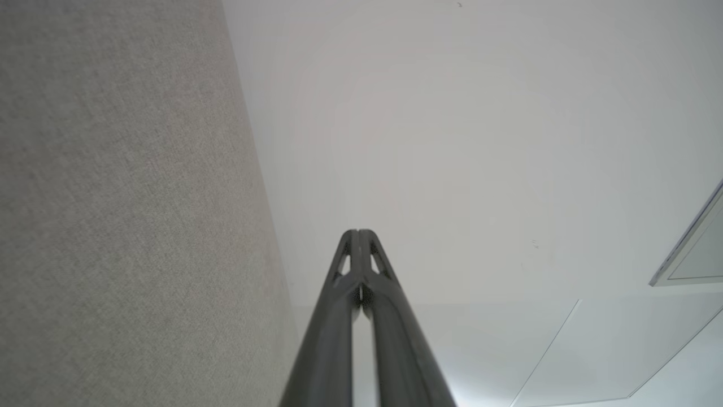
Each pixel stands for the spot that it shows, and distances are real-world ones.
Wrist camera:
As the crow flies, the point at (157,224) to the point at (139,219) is 0.6 inches.
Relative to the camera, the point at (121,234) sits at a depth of 6.1 inches.
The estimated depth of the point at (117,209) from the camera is 6.0 inches.
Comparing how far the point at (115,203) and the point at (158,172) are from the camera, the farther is the point at (158,172).
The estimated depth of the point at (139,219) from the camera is 6.6 inches.
